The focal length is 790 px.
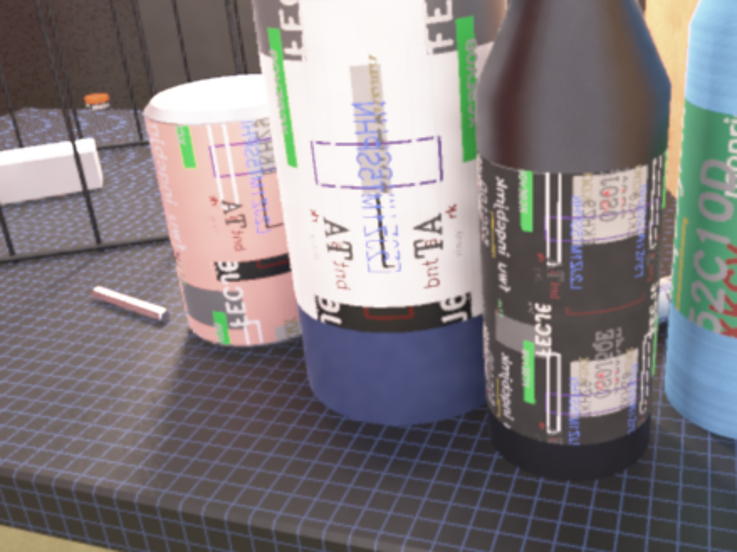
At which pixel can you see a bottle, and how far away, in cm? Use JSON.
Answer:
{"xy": [571, 195], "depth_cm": 21.9}

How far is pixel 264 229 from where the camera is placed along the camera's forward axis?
0.336m

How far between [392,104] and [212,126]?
96 millimetres

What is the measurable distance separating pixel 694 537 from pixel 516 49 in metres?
0.154

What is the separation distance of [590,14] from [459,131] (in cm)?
6.2

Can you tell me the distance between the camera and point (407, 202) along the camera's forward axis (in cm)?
26.1

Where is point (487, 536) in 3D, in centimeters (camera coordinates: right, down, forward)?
(3.7, 8.0, 24.5)

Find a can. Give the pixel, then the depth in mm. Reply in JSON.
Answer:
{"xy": [225, 212], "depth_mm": 331}

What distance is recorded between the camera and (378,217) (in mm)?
264

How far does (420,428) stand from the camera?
11.70 inches

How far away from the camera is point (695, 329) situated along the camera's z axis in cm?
26.8

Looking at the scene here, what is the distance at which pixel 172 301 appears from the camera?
0.417 meters

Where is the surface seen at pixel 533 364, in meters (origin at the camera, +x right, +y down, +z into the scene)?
(0.052, 0.028, 0.248)

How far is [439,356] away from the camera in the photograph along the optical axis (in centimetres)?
28.8

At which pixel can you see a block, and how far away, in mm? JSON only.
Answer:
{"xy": [29, 175], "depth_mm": 583}

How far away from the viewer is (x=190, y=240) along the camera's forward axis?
34.3 cm
